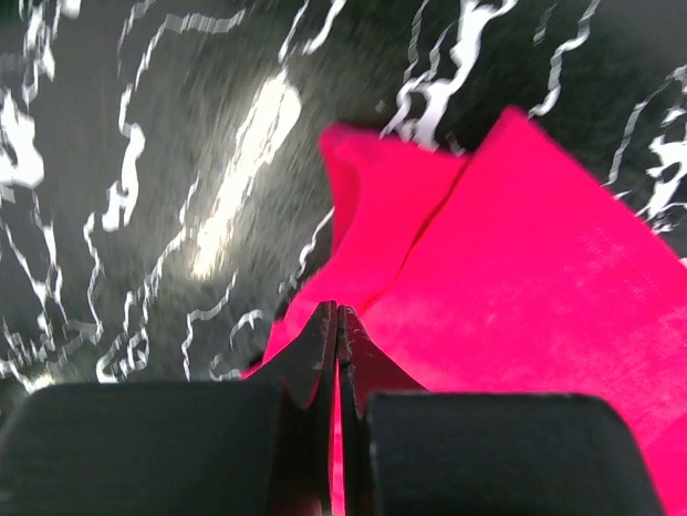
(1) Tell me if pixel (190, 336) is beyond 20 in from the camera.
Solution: no
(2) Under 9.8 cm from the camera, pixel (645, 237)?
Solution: no
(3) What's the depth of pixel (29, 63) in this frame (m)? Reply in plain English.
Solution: Pixel (29, 63) has a depth from the camera of 0.187 m.
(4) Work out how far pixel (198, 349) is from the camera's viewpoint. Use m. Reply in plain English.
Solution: The camera sees pixel (198, 349) at a depth of 0.233 m.
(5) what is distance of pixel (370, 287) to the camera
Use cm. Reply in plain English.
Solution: The camera sees pixel (370, 287) at a depth of 18.0 cm.
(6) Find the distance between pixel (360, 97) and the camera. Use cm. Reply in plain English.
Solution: The camera sees pixel (360, 97) at a depth of 17.7 cm.
